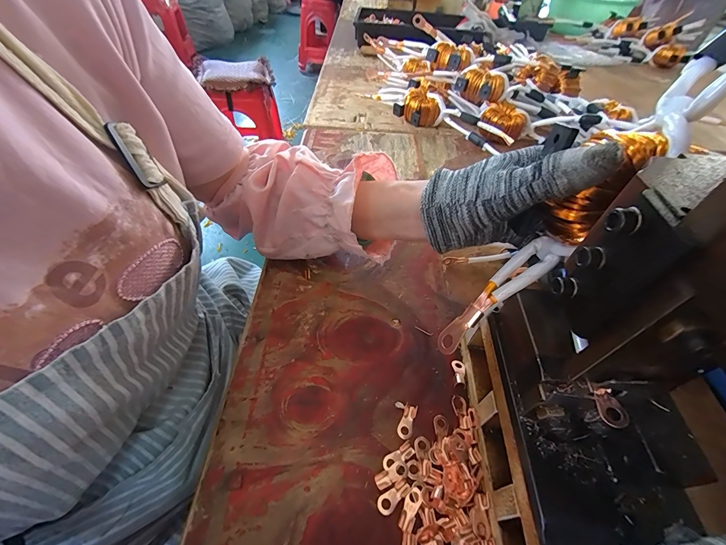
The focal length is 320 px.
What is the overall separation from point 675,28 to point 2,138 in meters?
1.56

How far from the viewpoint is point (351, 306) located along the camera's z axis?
316 millimetres

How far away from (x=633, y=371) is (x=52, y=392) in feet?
0.88

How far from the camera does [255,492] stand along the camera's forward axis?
211mm

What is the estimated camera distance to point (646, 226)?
0.11 m

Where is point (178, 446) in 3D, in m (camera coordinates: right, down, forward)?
(-0.162, 0.151, 0.278)

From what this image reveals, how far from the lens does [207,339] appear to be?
1.130 feet

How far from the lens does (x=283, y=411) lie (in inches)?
9.67

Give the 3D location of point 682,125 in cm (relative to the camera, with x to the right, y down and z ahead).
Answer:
(16.2, -7.5, 16.1)

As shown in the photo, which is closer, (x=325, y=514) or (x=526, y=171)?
(x=526, y=171)

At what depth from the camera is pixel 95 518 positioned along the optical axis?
262mm

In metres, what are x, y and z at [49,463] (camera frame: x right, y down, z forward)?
(-0.166, 0.101, 0.169)

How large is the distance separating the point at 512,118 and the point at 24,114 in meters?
0.60

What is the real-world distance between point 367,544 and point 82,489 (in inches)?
7.78

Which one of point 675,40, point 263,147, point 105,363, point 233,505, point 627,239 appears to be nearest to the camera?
point 627,239

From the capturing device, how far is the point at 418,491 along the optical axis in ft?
0.71

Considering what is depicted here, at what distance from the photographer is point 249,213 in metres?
0.29

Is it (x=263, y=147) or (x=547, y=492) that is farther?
(x=263, y=147)

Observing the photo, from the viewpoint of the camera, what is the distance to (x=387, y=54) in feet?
2.42

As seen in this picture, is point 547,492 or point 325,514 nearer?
point 547,492

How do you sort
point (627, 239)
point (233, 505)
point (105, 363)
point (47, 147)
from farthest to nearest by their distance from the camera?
point (233, 505), point (105, 363), point (47, 147), point (627, 239)

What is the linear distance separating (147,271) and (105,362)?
0.181 feet

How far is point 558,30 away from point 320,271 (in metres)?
1.38
